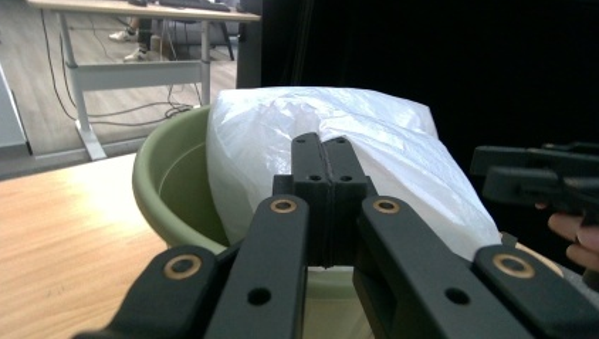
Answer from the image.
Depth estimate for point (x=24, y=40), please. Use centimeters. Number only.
301.3
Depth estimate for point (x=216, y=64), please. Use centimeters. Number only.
340.4
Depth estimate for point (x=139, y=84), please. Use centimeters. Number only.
182.3
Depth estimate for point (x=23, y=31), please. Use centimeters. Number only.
325.2
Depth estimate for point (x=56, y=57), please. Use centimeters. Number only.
271.2
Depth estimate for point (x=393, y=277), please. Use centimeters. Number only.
6.1
